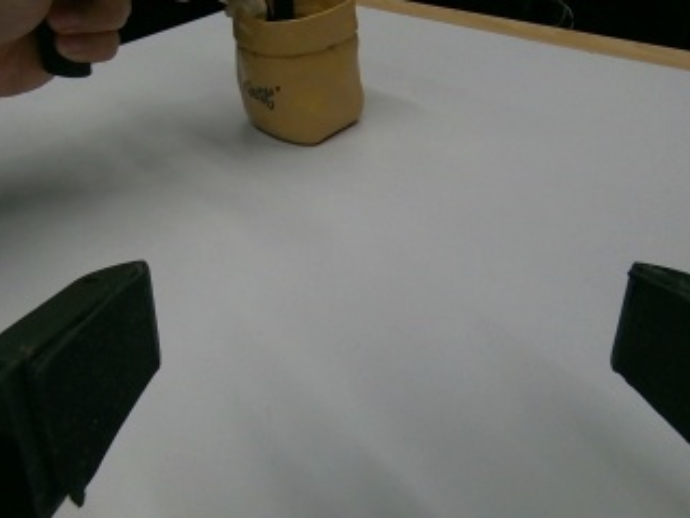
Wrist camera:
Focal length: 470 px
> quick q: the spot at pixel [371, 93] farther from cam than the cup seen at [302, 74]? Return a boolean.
True
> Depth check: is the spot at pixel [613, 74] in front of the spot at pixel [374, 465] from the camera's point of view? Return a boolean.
False
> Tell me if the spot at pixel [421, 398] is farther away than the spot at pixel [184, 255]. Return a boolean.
False
